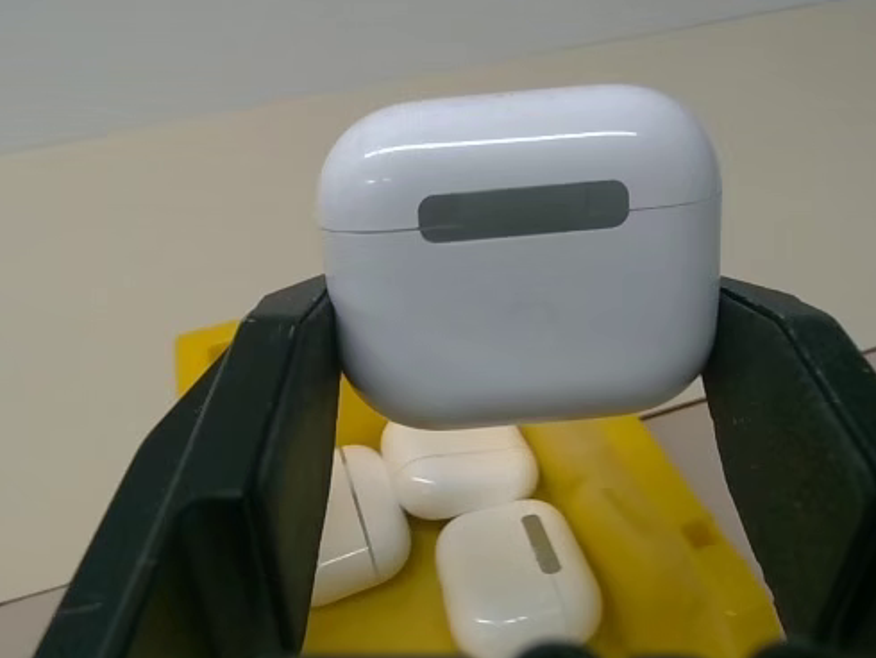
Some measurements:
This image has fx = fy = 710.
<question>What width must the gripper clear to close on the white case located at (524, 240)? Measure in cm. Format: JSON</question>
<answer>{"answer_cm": 4.7}</answer>
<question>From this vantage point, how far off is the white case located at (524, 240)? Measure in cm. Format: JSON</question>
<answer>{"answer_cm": 8.3}</answer>
